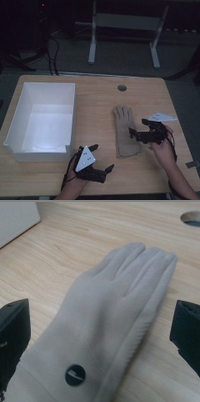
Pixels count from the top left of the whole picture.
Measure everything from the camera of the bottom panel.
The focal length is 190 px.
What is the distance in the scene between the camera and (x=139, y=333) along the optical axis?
16.5 cm

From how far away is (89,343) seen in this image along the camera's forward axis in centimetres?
15.5

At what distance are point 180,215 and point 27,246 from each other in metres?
0.26

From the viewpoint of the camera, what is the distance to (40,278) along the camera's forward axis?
0.803 ft

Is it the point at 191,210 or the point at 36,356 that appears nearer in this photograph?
the point at 36,356

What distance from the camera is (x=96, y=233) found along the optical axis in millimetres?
303

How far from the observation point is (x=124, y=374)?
16.5 cm

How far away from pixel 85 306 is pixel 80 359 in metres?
0.05

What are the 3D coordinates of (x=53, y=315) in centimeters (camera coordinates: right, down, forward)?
(-5.2, 1.5, 20.6)

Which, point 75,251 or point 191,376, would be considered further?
point 75,251

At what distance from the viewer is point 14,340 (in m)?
0.08

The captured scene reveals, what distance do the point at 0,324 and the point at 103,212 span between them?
328 mm

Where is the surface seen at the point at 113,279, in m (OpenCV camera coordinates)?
(0.013, -0.022, 0.185)

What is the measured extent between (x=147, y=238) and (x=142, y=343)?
0.566 feet

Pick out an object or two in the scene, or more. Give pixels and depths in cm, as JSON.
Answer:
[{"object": "glove", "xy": [111, 312], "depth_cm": 16.8}]

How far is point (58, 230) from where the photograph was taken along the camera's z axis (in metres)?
0.31

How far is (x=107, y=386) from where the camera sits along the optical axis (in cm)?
14.6

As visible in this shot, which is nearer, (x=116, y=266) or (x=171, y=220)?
(x=116, y=266)
